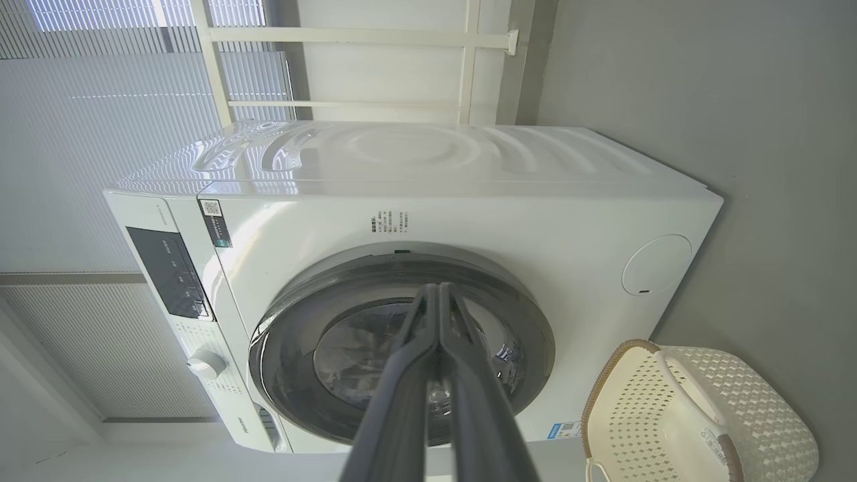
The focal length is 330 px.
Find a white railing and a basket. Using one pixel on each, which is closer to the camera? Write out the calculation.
White railing: pixel (469, 39), depth ≈ 95.7 cm
Basket: pixel (685, 442), depth ≈ 49.0 cm
Compare the depths: 49.0 < 95.7
Closer to the camera: basket
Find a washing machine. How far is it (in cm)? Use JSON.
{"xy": [292, 223], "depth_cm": 37.9}
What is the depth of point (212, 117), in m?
1.085
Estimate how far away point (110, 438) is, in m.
1.765
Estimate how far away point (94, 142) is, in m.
1.090
